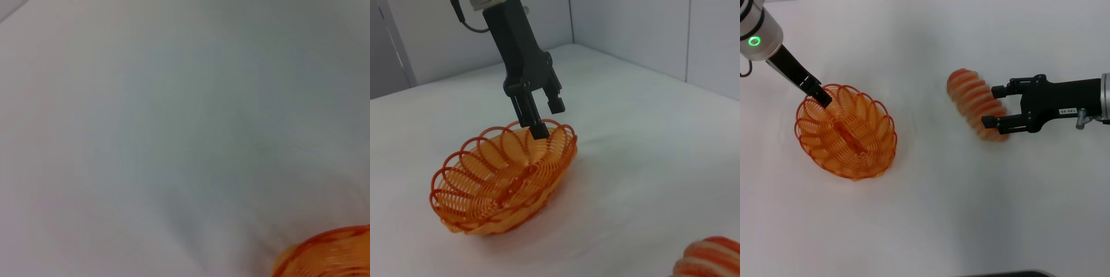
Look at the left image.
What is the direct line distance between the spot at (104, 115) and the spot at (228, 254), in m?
Straight line: 0.129 m.
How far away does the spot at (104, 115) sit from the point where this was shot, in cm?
Looks like 25.6 cm.
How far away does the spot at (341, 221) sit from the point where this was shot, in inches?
About 9.1 in.
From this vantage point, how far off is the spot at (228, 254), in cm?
Approximately 22.9 cm.
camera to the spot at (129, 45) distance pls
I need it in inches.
Its depth is about 10.6 in.
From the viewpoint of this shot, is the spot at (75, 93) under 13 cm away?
no
